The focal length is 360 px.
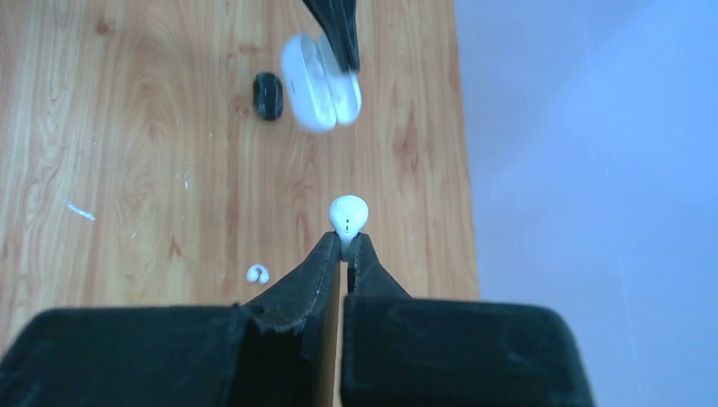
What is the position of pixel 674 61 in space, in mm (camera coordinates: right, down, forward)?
(390, -171, 440)

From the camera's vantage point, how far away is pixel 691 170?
421 millimetres

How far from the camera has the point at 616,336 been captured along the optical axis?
1.547 feet

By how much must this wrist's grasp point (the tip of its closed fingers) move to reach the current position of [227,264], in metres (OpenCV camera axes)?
(-0.149, 0.059, 0.290)

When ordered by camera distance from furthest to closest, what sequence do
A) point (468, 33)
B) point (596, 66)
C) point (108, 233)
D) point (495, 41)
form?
point (468, 33), point (495, 41), point (596, 66), point (108, 233)

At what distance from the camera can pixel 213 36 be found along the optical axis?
477mm

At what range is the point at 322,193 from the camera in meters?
0.523

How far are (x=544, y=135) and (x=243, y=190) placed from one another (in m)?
0.464

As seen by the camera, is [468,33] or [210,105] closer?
[210,105]

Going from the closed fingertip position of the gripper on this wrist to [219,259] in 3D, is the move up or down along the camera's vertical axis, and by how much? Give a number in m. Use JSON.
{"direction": "down", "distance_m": 0.051}

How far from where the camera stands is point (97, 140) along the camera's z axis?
39.0 cm

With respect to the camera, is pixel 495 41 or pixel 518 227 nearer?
pixel 518 227

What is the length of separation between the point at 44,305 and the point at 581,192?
659mm

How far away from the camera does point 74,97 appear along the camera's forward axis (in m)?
0.385

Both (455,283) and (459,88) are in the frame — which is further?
(459,88)

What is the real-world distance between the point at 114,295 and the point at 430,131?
0.530m

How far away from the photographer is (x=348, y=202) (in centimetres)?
14.0

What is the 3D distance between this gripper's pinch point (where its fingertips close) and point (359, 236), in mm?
15

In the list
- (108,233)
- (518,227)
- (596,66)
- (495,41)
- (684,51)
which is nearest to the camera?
(108,233)

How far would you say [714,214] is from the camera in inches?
15.84

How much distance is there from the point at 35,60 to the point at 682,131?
28.60 inches

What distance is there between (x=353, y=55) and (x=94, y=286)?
0.348 m

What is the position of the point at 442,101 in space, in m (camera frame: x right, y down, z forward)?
(0.166, -0.190, 0.690)

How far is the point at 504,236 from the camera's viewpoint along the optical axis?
24.50 inches

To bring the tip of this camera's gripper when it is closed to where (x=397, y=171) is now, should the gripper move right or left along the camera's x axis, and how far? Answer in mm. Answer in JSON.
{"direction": "right", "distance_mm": 76}

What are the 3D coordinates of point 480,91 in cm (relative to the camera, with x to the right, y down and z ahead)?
(23.6, -20.7, 68.3)

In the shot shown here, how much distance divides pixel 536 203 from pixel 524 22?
30.9cm
